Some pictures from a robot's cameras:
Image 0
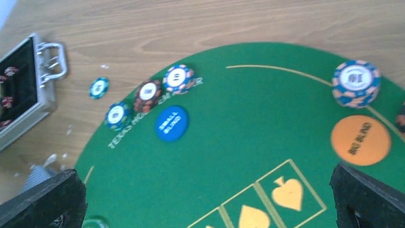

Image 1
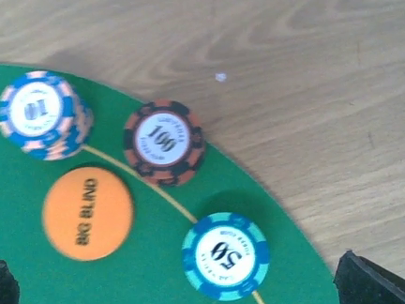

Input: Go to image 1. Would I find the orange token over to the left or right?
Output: left
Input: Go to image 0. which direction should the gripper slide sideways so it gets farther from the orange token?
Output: left
